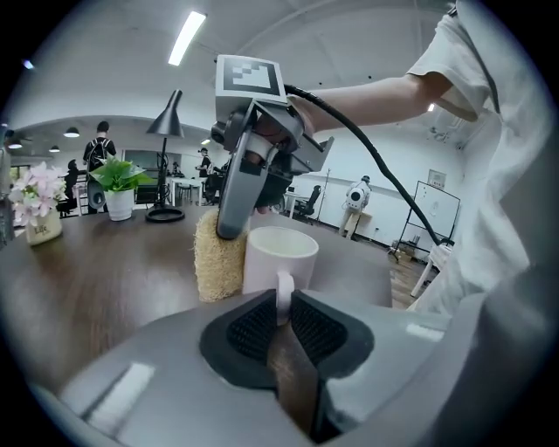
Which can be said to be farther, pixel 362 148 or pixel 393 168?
pixel 362 148

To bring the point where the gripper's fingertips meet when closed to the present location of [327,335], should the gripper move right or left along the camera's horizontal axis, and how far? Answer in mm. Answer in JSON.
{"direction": "right", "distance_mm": 18}

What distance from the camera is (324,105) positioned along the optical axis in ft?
0.328

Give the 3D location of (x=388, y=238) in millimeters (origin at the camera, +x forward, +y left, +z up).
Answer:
(2798, -2714, -342)

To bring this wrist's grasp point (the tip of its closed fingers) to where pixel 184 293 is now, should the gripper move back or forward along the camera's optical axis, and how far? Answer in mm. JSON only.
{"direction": "forward", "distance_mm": 32}

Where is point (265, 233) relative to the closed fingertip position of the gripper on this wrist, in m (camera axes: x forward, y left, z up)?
(0.041, 0.025, 0.044)

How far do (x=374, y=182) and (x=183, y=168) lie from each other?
558.4 centimetres

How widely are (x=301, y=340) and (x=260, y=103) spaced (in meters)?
0.200

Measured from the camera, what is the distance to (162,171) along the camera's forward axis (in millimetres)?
394

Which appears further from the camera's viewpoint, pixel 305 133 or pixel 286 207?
pixel 286 207

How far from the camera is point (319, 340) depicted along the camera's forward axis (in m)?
0.065

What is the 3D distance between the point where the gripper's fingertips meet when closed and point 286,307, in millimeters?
20

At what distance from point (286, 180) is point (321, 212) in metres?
3.951

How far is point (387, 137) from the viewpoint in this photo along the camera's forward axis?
2.440 m

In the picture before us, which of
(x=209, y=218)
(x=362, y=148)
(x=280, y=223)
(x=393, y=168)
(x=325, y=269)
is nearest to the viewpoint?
(x=209, y=218)

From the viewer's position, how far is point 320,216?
3.972 metres

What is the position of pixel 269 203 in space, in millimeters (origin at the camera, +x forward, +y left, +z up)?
(185, 17, 31)

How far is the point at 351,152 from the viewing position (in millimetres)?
3123

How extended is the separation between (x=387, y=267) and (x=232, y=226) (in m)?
0.425

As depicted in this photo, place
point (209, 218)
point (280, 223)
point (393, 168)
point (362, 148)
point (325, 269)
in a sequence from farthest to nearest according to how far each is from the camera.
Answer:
point (362, 148) → point (393, 168) → point (280, 223) → point (325, 269) → point (209, 218)

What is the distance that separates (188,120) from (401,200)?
17.855ft

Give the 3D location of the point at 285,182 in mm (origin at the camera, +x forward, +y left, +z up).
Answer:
(190, -6, 64)

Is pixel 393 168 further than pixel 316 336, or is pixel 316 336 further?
pixel 393 168

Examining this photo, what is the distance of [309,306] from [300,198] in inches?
143.42

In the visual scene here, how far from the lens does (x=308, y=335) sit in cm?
7.6

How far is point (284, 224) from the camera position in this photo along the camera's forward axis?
565 millimetres

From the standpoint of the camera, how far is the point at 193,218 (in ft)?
1.395
